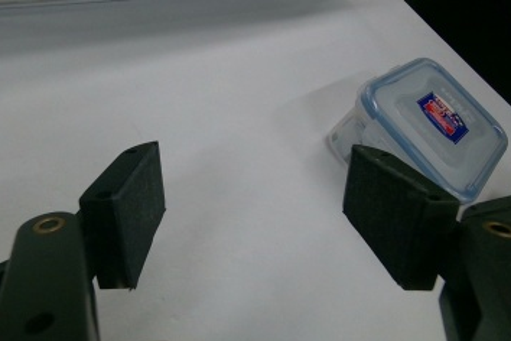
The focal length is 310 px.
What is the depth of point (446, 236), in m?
0.07
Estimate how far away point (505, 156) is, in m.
0.34
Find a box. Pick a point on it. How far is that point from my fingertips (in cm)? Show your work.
Where the fingertips would meet: at (247, 159), depth: about 10.8 cm
Box: at (417, 119), depth: about 19.7 cm
Forward = object depth - fingertip depth = 19.7 - 10.8 = 8.9 cm
Right of the fingertips: about 11.2 cm
Down from the fingertips: about -3.0 cm
Total distance = sqrt(forward^2 + right^2 + down^2) = sqrt(8.9^2 + 11.2^2 + (-3.0)^2) = 14.6 cm
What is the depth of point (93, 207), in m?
0.07
